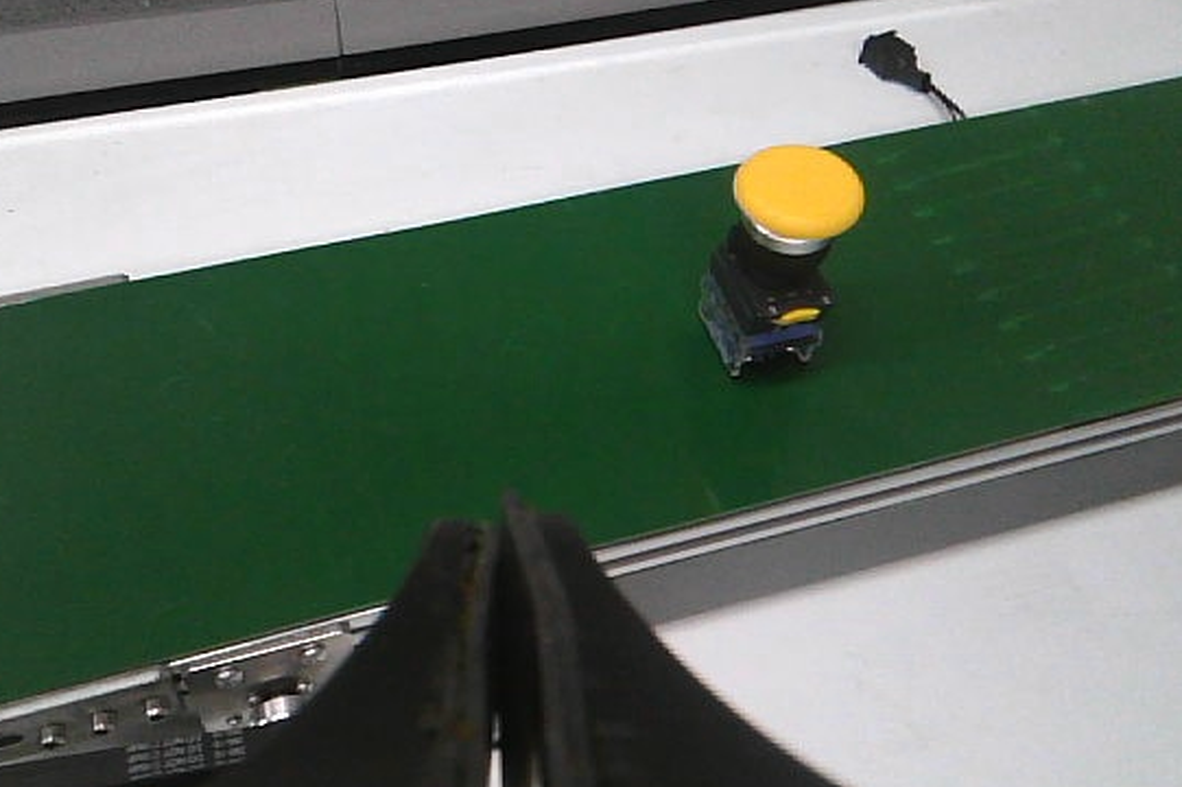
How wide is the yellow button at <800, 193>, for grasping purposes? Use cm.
3.6 centimeters, roughly.

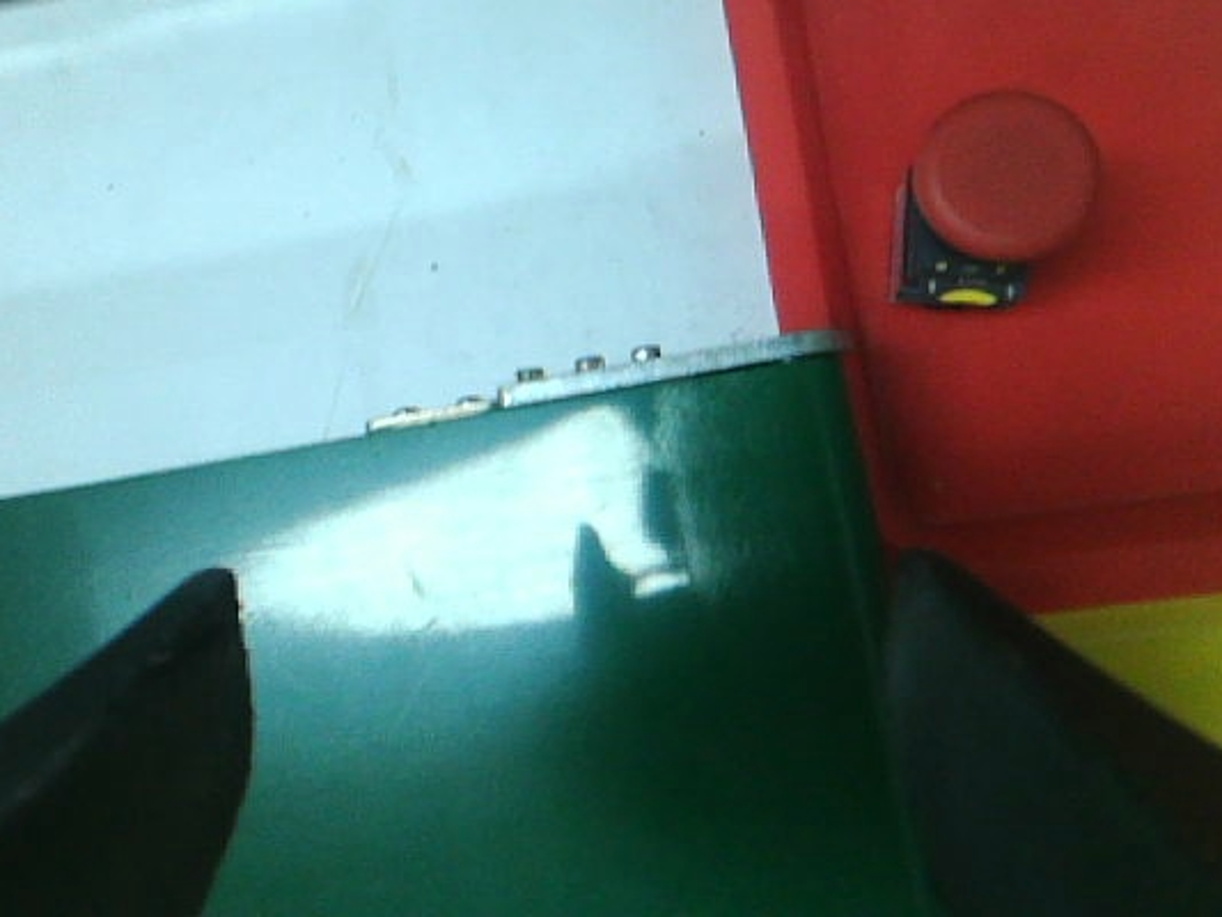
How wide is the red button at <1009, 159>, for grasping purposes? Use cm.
3.6 centimeters, roughly.

